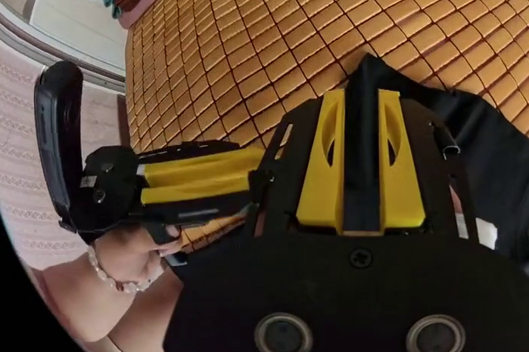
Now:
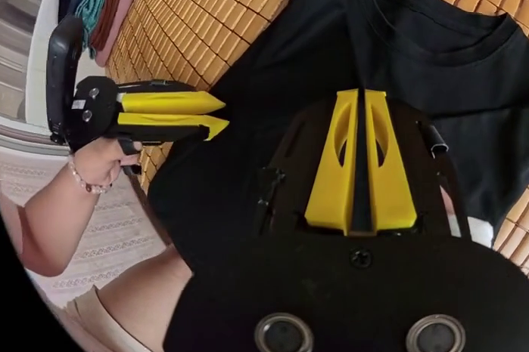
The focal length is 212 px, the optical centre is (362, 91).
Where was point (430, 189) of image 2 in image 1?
on the gripper
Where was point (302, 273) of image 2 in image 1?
on the gripper
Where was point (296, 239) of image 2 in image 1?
on the gripper
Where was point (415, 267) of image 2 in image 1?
on the gripper
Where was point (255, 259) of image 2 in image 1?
on the gripper
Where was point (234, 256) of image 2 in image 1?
on the gripper
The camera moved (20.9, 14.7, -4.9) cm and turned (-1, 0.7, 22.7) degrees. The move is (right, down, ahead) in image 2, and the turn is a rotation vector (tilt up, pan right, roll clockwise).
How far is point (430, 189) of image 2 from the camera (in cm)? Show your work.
Same point in image 1: it moves with the camera, so can't triangulate
Estimated depth ≈ 6.5 cm
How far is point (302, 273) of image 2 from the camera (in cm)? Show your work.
Same point in image 1: it moves with the camera, so can't triangulate
Estimated depth ≈ 4.0 cm
